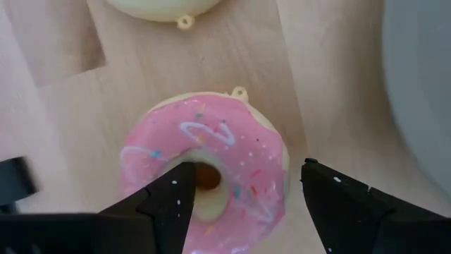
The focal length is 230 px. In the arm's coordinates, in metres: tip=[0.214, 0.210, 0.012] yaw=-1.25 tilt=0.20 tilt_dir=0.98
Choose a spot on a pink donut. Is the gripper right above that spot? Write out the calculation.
Pink donut: pixel (204, 179)
Where the gripper would land: (249, 166)
Offset right in the image ≈ -0.021 m
Offset up in the image ≈ -0.005 m
Image right, in the arm's axes = (cos(yaw), sin(yaw)) = (cos(-1.25), sin(-1.25)) = (0.315, -0.949)
Image up, in the arm's axes = (-sin(yaw), cos(yaw)) = (0.949, 0.315)
Move = offset right × image right + offset up × image up = -0.021 × (0.315, -0.949) + (-0.005) × (0.949, 0.315) = (-0.011, 0.018) m
New position = tip + move = (0.214, 0.210) + (-0.011, 0.018) = (0.203, 0.228) m
Length of the move = √((-0.011)² + 0.018²) = 0.021 m
Lined up (within 0.02 m)? 0.021 ≥ 0.02, so no
